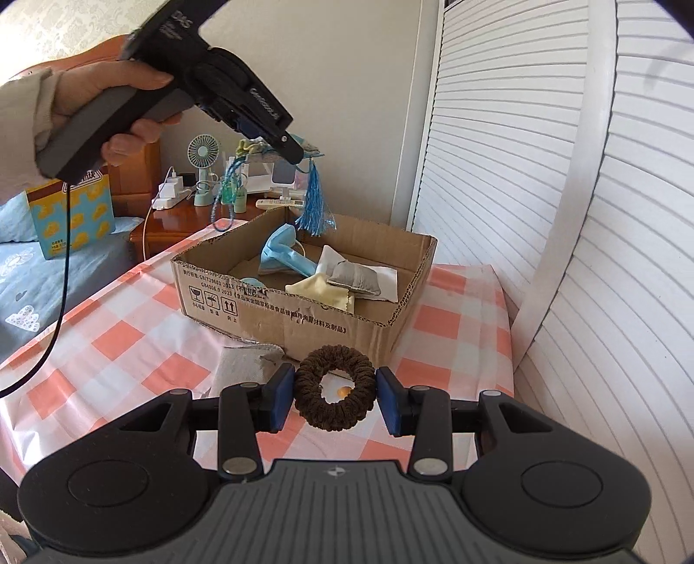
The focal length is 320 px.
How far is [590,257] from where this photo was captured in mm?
267

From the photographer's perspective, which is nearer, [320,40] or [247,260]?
[247,260]

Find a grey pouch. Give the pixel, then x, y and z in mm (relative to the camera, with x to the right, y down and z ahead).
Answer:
(243, 371), at (-84, 67, 281)

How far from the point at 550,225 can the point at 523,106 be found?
0.727ft

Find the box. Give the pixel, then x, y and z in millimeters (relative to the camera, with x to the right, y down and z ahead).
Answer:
[303, 318], at (-29, 19, 288)

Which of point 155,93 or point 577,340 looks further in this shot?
point 577,340

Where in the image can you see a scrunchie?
(335, 399)

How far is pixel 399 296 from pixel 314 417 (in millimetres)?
314

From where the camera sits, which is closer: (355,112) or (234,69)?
(234,69)

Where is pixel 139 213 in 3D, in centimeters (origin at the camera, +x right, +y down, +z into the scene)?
(-61.0, -26.2, 85.1)

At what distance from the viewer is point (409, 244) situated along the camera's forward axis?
47.4 centimetres

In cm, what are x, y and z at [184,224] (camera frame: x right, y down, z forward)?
(-39.6, -19.2, 76.3)

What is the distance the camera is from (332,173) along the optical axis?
1.057 metres

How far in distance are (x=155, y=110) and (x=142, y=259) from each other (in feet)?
2.259

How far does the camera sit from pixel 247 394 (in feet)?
0.304

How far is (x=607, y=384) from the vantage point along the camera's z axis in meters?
0.228

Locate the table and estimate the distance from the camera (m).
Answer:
[130, 347], 0.319 m

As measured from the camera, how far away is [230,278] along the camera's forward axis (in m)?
0.304

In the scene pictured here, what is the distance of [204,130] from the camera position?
0.934 metres

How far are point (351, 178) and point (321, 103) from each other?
0.944 feet

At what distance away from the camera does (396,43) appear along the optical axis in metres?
0.798
